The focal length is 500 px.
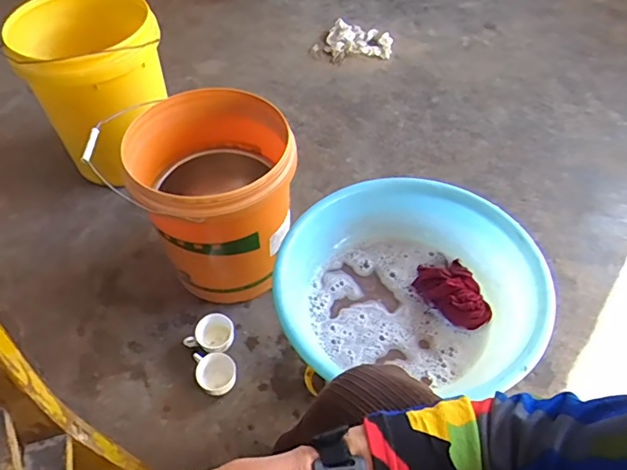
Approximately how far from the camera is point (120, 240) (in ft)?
3.957

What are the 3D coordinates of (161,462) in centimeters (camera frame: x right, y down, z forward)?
(-25.7, 38.4, 84.6)

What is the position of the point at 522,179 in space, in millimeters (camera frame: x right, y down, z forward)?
(532, -142, 1276)

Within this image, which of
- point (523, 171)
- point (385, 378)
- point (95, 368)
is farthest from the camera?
point (523, 171)

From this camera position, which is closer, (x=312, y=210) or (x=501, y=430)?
(x=501, y=430)

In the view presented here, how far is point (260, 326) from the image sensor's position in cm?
102.3

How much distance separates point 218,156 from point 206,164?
3.1 centimetres

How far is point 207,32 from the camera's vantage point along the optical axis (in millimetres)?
1673

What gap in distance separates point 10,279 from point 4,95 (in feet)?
2.382

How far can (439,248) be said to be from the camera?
79.6cm

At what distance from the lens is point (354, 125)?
4.584 ft

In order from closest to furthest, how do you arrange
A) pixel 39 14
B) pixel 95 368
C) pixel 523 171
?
1. pixel 95 368
2. pixel 39 14
3. pixel 523 171

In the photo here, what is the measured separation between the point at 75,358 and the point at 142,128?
46.3cm

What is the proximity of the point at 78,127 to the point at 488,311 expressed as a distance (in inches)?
36.24

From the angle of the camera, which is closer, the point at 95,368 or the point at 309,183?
the point at 95,368

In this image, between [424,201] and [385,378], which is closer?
[385,378]

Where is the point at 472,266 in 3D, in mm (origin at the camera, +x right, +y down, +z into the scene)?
(242, 47, 760)

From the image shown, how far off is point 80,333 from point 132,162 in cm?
36.4

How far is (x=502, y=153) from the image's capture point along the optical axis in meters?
1.323

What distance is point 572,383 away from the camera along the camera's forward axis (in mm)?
960

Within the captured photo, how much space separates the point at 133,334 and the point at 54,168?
0.569m

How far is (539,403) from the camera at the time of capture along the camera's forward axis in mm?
351

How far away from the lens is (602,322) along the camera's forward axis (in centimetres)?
103.5
